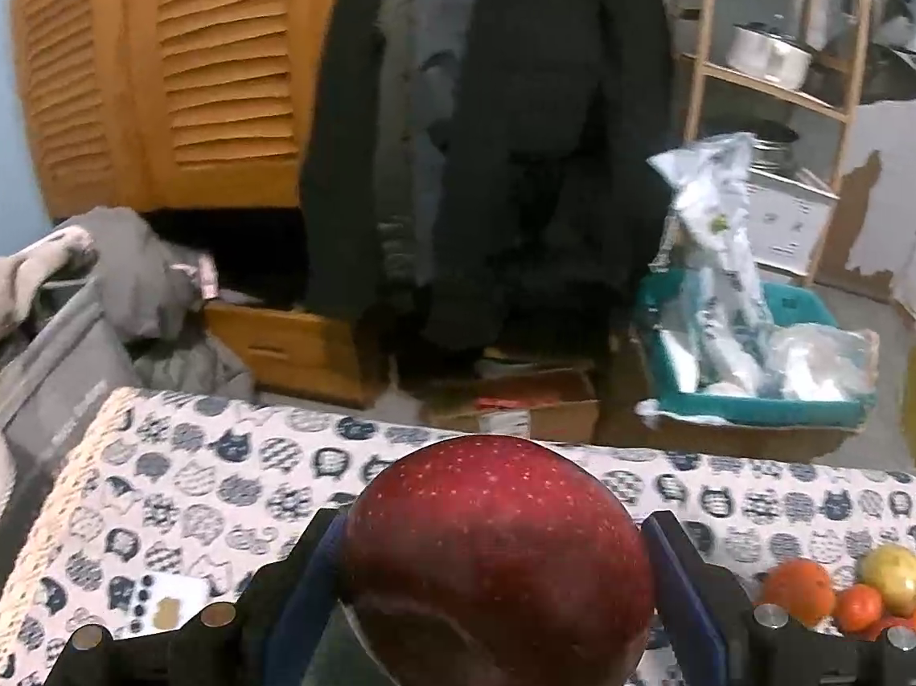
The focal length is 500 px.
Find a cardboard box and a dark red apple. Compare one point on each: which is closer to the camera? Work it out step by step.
Cardboard box: at (555, 403), depth ≈ 80.6 cm
Dark red apple: at (496, 573), depth ≈ 8.0 cm
Depths: 8.0 < 80.6
Closer to the camera: dark red apple
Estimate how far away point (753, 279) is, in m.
0.67
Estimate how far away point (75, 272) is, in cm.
50.2
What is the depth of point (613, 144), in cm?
53.3
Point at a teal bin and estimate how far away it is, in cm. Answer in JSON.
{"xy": [791, 305], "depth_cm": 73.9}
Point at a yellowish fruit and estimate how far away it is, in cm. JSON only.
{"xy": [889, 566], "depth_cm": 31.5}
